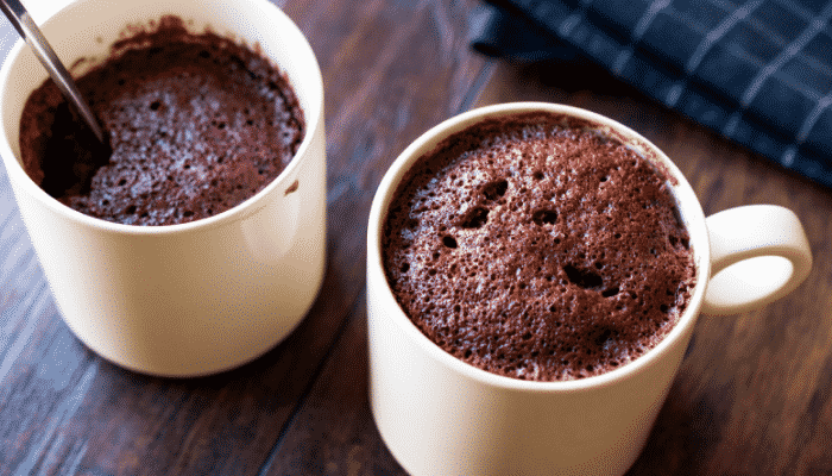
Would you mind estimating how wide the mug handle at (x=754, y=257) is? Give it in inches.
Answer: 1.1 in
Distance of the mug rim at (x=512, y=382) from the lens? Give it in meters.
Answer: 0.304 m
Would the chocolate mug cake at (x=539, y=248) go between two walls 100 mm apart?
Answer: yes
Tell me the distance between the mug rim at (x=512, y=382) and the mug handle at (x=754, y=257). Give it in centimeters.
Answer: 7.8 cm
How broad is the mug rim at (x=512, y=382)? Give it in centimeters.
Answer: 8.4 cm
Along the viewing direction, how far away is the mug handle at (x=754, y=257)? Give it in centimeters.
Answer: 33.9 cm
